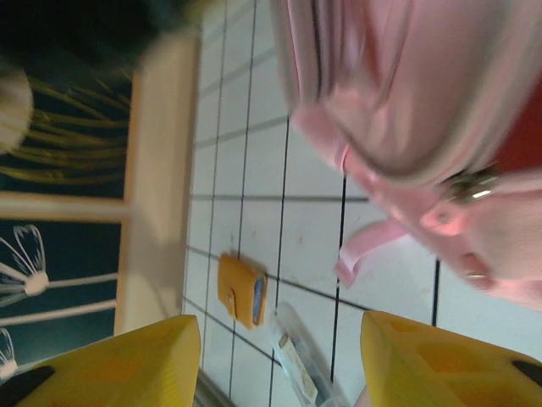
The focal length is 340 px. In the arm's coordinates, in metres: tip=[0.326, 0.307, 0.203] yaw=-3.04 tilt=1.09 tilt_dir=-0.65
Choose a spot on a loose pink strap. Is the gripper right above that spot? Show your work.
Loose pink strap: at (364, 247)
Where the gripper would land: (537, 293)
Gap right in the image ~ -0.127 m
Gap up in the image ~ 0.037 m
Image right, in the arm's axes = (cos(yaw), sin(yaw)) = (cos(-3.04), sin(-3.04)) = (-0.995, -0.101)
Image up, in the arm's axes = (-sin(yaw), cos(yaw)) = (0.101, -0.995)
Move = gap right * image right + gap up * image up = -0.127 * (-0.995, -0.101) + 0.037 * (0.101, -0.995) = (0.130, -0.024) m
Target = tip + move = (0.326, 0.307) + (0.130, -0.024) = (0.456, 0.283) m
Distance to move = sqrt(0.130**2 + (-0.024)**2) = 0.132 m
Lined up (within 0.02 m)? 0.132 >= 0.02, so no
